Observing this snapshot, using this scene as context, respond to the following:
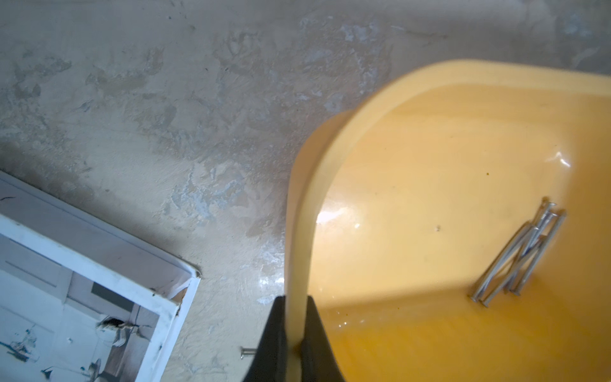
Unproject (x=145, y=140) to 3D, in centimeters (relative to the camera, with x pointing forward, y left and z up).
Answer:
(18.5, 13.1, 3.6)

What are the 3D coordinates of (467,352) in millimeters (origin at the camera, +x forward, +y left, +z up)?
(151, -120, -110)

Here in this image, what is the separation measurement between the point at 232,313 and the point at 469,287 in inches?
8.48

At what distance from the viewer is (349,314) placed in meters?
0.165

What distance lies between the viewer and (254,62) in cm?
17.4

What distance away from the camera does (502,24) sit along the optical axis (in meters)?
0.162

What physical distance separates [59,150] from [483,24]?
36.4 centimetres

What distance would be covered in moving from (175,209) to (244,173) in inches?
2.77

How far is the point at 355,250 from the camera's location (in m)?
0.160

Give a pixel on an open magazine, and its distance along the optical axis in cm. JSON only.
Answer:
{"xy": [83, 280], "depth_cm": 15.8}

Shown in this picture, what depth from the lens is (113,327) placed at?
16.2cm

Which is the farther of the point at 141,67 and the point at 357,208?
the point at 141,67

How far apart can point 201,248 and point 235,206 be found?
0.049m

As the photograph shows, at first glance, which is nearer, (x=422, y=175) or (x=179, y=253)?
(x=422, y=175)

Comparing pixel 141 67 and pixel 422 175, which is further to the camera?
pixel 141 67

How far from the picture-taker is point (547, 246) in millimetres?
178

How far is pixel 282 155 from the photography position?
18.3 cm

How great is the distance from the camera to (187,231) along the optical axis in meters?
0.194
